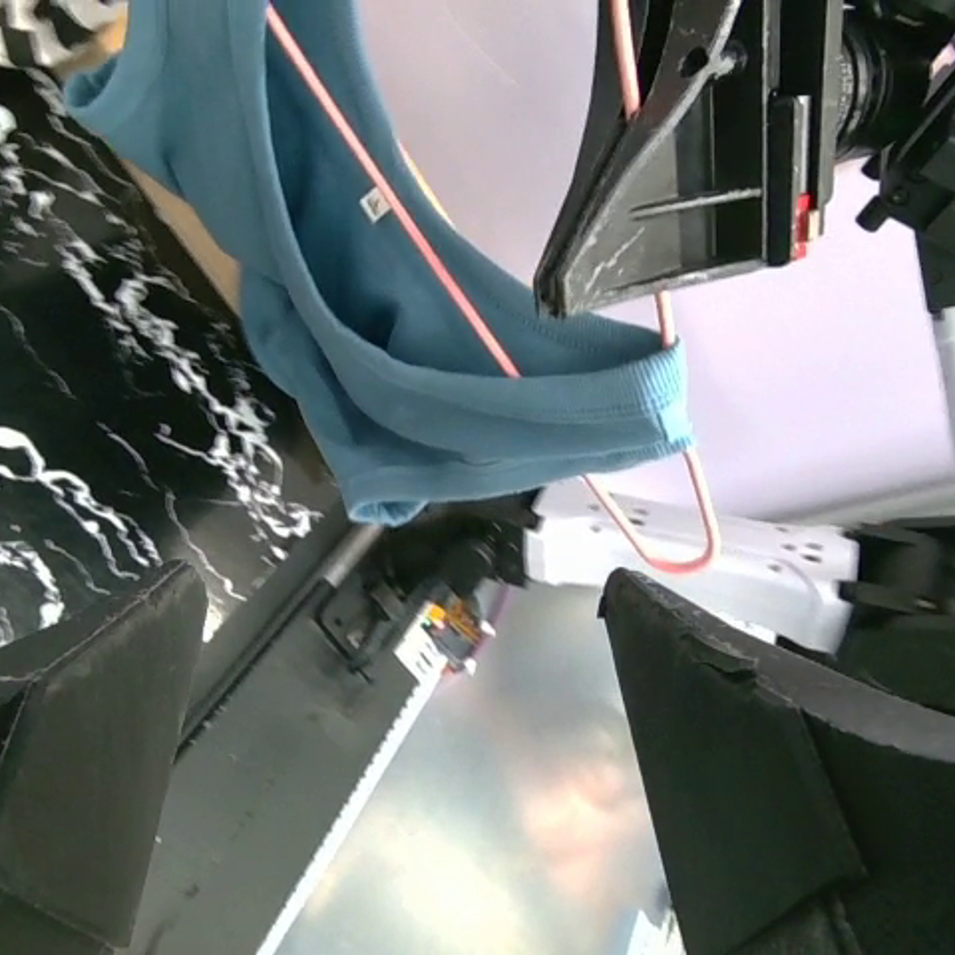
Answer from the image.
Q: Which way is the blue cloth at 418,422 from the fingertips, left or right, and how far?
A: 0.001 m right
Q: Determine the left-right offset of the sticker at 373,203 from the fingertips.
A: 0.018 m left
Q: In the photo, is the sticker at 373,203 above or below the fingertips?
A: above
